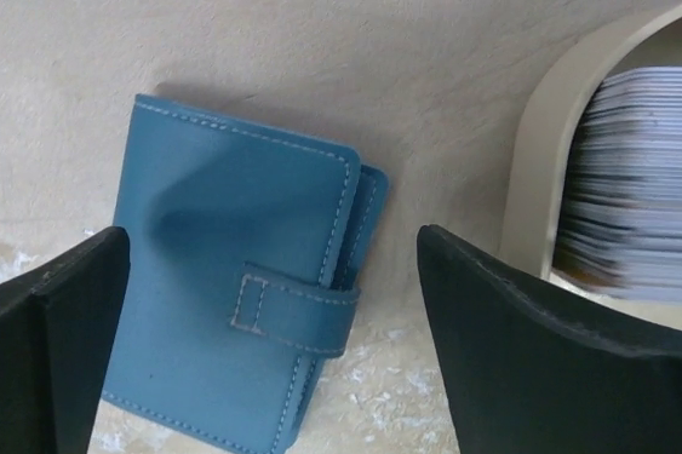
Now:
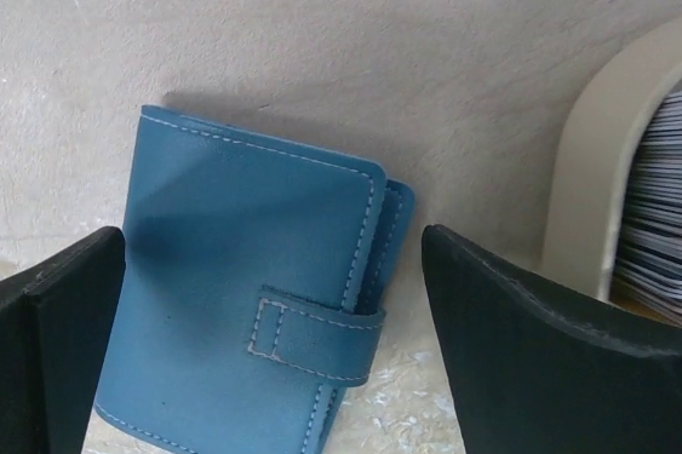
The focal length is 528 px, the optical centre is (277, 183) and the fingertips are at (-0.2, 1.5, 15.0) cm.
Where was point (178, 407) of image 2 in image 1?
[165, 379]
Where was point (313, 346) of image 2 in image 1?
[292, 320]
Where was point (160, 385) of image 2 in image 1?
[148, 358]
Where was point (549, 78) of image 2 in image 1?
[511, 73]
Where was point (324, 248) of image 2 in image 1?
[303, 228]
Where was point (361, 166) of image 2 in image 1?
[338, 151]
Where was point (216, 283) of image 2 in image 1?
[202, 261]
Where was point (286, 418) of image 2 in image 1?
[267, 389]
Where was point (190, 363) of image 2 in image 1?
[176, 337]
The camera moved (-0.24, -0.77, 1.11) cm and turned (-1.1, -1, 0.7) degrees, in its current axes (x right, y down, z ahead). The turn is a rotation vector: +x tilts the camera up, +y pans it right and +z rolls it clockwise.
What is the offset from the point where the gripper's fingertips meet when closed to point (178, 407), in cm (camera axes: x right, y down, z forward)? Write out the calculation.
In image 1: (165, 379)
Lens distortion: small
Corrected for the turn = (165, 379) rotated by (1.1, 1, -0.7) degrees = (178, 368)
Shift in y = 368 - 407 = -39 px
Pixels from centre = 368 - 183 = 185 px
Depth = (focal length * move down - pixels from centre * move ahead) / shift = (528 * (-0.77) - 185 * 1.11) / (-39) = (-406.56 - 205.35) / (-39) = -611.91 / (-39) = 15.7 cm
Right of the camera = (x - centre x) * depth / focal length = (178 - 277) * 15.7 / 528 = -2.9 cm
Down from the camera = (y - centre y) * depth / focal length = (407 - 183) * 15.7 / 528 = 6.7 cm
From the fingertips = (right, down, depth) - fingertips = (-2.9, 6.7, 15.7) - (-0.2, 1.5, 15.0) = (-2.7, 5.2, 0.7) cm
Between the fingers? no
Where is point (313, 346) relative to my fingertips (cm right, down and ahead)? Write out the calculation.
In image 1: (292, 320)
Lens distortion: small
Corrected for the turn = (292, 320) rotated by (1.1, 1, -0.7) degrees = (303, 309)
Shift in y = 309 - 346 = -37 px
Pixels from centre = 309 - 183 = 126 px
Depth = (focal length * move down - pixels from centre * move ahead) / shift = (528 * (-0.77) - 126 * 1.11) / (-37) = (-406.56 - 139.86) / (-37) = -546.42 / (-37) = 14.8 cm
Right of the camera = (x - centre x) * depth / focal length = (313 - 277) * 14.8 / 528 = 1.0 cm
Down from the camera = (y - centre y) * depth / focal length = (346 - 183) * 14.8 / 528 = 4.6 cm
From the fingertips = (right, down, depth) - fingertips = (1.0, 4.6, 14.8) - (-0.2, 1.5, 15.0) = (1.2, 3.1, -0.2) cm
Between the fingers? maybe
